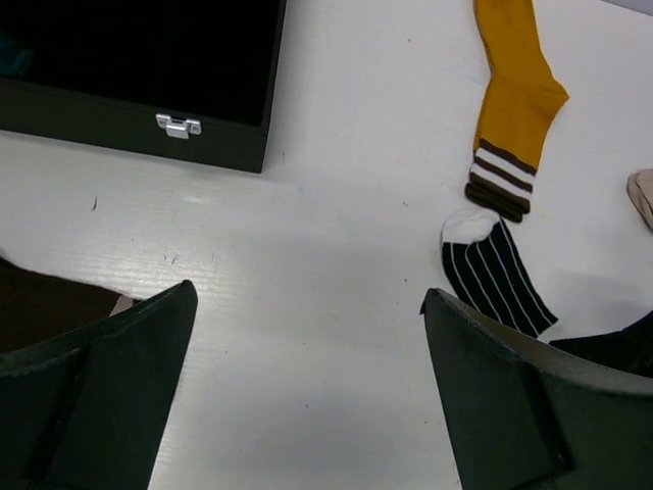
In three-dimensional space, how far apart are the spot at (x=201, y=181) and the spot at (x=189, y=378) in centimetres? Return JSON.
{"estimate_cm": 16.7}
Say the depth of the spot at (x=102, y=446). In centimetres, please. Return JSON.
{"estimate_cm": 8.9}
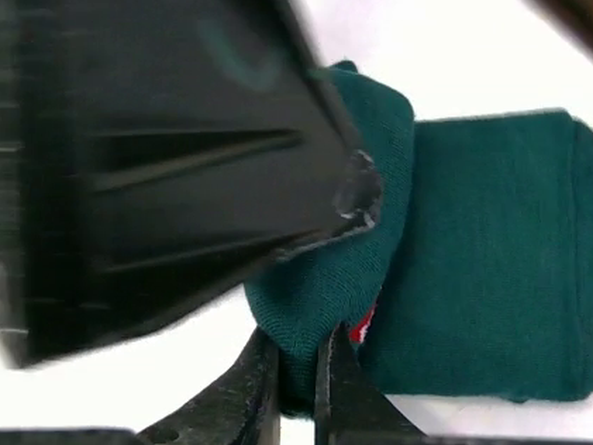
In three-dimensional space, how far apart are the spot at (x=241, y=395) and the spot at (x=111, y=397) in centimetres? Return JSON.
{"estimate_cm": 11.1}
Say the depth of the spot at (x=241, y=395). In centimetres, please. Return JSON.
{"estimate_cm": 9.1}
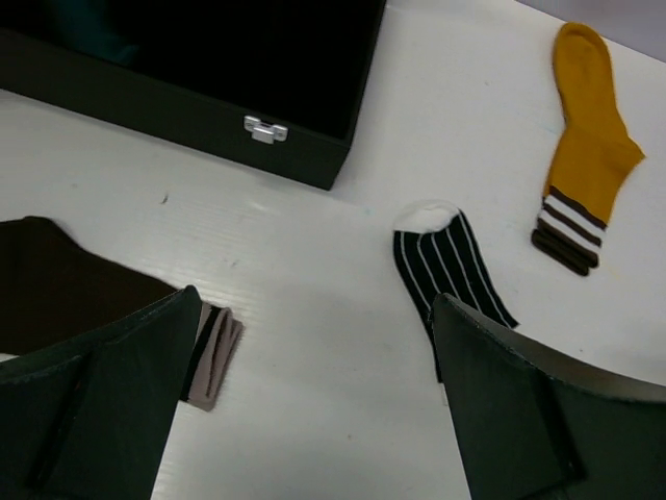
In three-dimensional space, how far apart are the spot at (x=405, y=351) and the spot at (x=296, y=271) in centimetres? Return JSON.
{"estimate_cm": 11.5}
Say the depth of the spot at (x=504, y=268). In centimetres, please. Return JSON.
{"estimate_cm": 38.9}
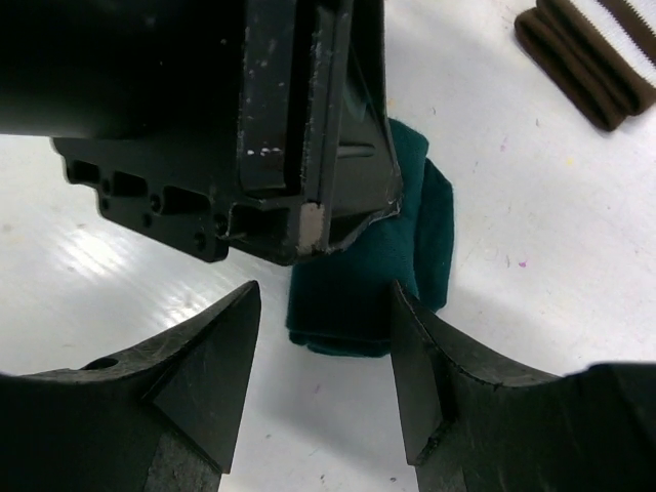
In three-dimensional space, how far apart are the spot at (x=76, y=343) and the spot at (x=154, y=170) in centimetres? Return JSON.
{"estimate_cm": 14.3}
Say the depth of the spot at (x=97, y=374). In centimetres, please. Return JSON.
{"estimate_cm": 6.8}
